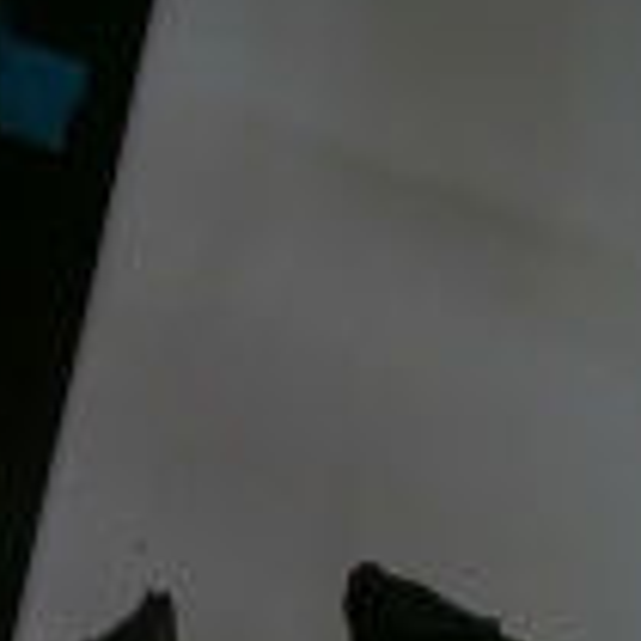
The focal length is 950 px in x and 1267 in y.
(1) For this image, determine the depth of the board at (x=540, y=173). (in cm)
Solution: 28.1 cm
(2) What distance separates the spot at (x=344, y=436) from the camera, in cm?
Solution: 23.4 cm
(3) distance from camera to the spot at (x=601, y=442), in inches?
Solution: 9.9 in
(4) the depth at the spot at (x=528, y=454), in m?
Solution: 0.245 m
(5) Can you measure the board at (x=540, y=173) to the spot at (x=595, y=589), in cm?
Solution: 9.3 cm
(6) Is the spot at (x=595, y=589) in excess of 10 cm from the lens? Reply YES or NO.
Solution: YES
